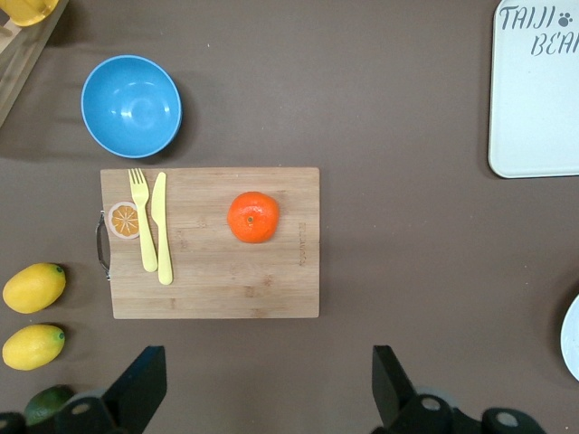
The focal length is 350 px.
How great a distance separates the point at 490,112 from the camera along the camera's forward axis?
52.9 centimetres

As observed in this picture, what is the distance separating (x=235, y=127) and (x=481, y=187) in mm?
395

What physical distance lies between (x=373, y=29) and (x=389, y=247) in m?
0.33

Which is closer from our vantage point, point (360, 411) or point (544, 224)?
point (544, 224)

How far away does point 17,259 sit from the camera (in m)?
0.56

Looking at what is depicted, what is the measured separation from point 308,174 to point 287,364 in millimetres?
319

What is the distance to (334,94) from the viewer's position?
525mm

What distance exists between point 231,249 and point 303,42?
32.7cm

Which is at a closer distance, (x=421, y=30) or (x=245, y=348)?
(x=421, y=30)

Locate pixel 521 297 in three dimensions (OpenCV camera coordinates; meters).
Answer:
(0.380, 0.126, 0.575)

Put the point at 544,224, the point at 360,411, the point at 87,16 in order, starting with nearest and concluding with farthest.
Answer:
the point at 87,16
the point at 544,224
the point at 360,411

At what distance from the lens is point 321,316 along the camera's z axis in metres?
0.58

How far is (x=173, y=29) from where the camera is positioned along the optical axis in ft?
1.67

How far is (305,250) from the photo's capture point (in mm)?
546

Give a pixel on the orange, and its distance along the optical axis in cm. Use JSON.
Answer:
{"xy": [251, 218], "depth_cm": 48.2}

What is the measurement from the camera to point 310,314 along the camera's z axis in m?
0.56

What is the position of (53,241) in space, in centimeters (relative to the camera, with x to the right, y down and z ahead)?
(-38.1, 3.3, 55.5)

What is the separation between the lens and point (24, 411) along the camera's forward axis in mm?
557
